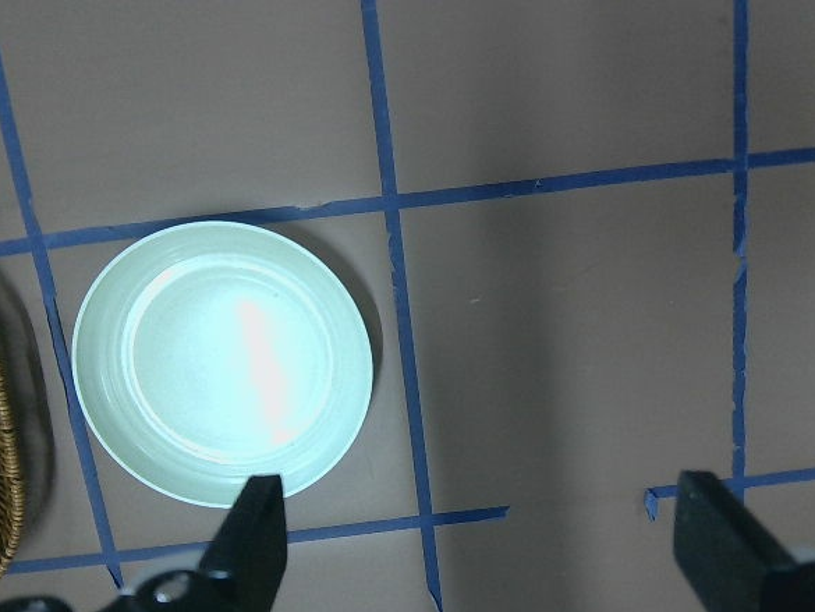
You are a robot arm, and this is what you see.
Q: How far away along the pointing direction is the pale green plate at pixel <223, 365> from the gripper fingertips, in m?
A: around 0.287 m
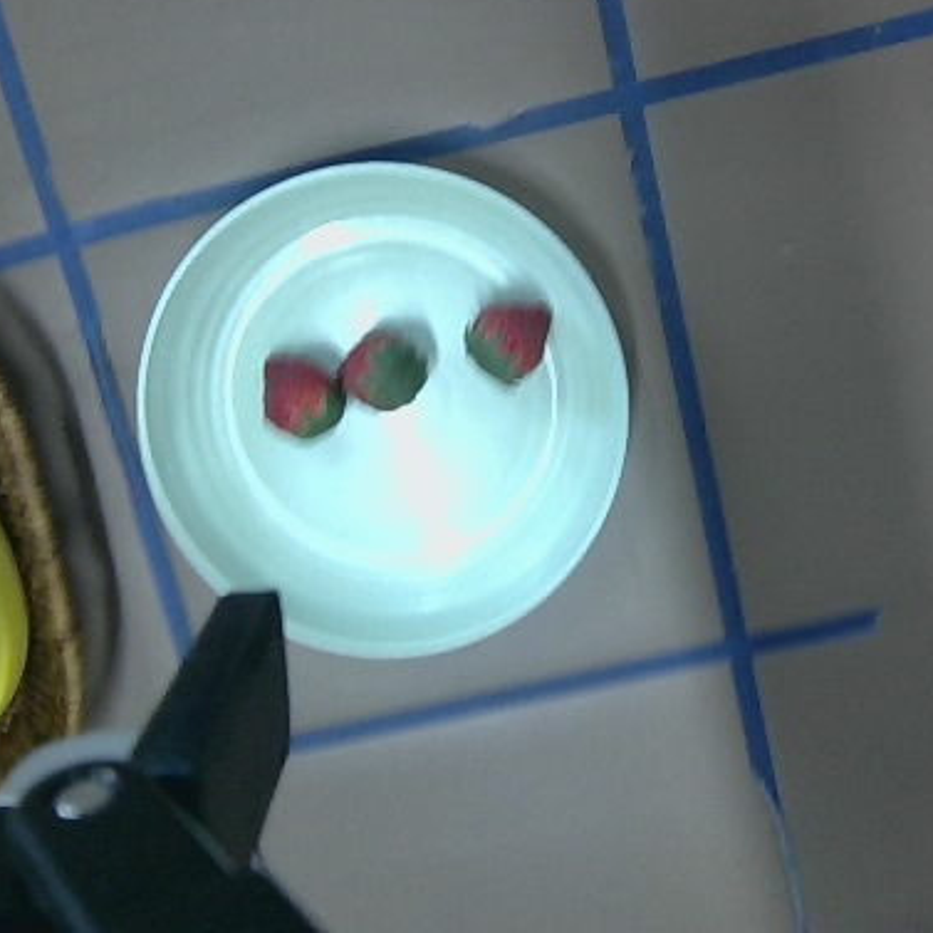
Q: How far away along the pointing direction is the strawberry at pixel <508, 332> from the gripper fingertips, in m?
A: around 0.291 m
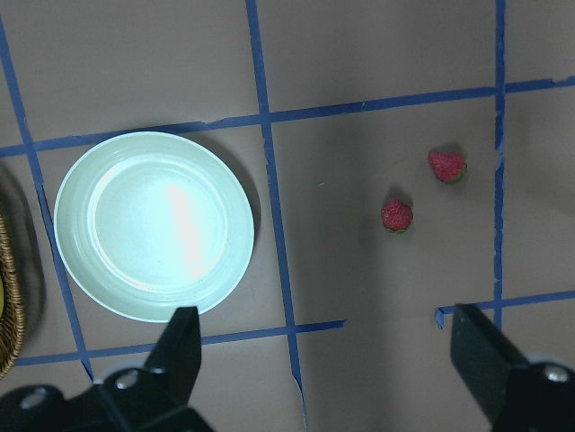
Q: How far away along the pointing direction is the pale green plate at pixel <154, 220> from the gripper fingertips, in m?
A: around 0.275 m
